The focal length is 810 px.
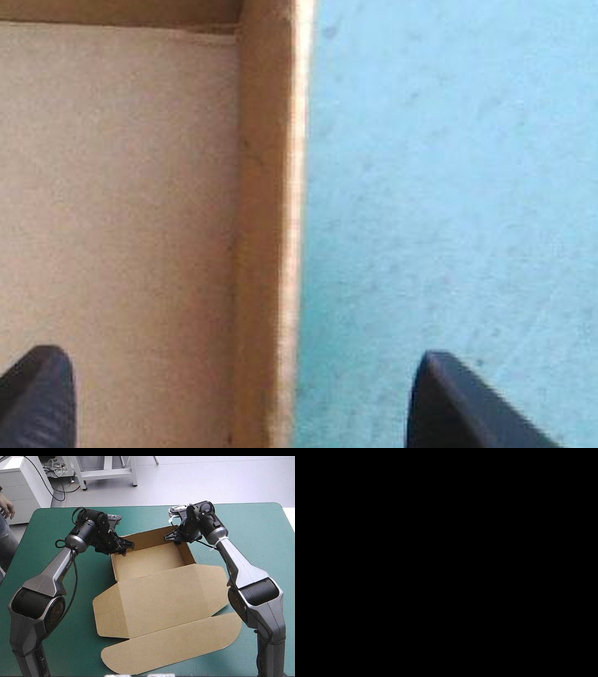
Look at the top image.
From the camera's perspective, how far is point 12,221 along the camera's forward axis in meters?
0.23

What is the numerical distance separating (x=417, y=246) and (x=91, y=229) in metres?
0.09

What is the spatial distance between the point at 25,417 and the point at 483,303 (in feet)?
0.55

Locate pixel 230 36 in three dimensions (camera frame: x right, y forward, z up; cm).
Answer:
(-2.0, 22.9, 5.3)

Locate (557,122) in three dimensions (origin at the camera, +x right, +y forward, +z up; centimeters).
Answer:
(7.3, 23.9, 2.9)

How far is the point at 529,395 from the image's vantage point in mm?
243

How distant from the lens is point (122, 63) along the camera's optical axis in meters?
0.23

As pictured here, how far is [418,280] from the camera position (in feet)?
0.78

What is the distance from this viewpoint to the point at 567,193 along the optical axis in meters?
0.24

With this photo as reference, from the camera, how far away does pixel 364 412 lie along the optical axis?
239mm

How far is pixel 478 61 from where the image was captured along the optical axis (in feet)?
0.78

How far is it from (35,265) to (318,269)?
0.08m

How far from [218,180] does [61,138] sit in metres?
0.05

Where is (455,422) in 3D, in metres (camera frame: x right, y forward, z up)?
(0.019, 0.102, -0.024)

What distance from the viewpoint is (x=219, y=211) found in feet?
0.76

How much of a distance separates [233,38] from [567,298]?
0.12 m

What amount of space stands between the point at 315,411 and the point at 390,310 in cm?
3.6

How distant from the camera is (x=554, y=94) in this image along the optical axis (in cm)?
23.9
